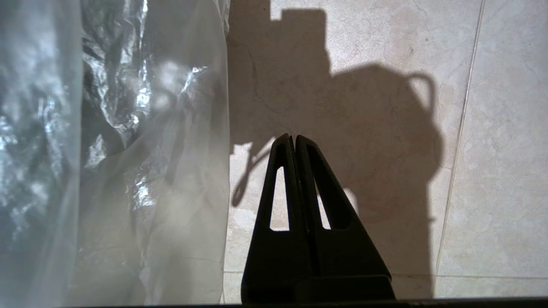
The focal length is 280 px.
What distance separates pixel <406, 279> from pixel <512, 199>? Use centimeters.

Around 16.7 cm.

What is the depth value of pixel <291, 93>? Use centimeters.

Around 31.8 cm.

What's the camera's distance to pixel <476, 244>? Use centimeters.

Around 36.0 cm.

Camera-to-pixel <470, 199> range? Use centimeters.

Around 34.2 cm.

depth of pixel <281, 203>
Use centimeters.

Around 34.9 cm.

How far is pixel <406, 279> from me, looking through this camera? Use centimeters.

Around 38.5 cm.

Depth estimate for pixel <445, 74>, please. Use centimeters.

Around 29.9 cm.

